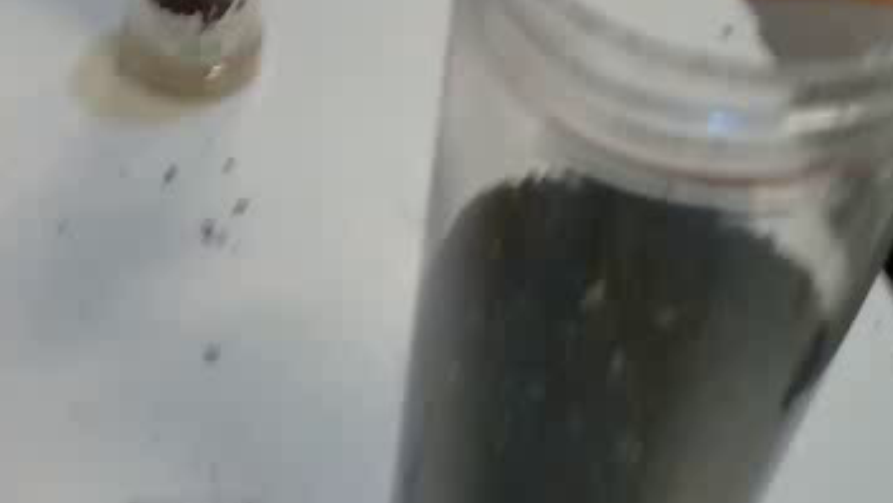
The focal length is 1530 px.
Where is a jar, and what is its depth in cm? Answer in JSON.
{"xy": [716, 120], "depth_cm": 16.5}
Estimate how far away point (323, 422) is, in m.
0.35
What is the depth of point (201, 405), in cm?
35.2
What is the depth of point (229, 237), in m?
0.38
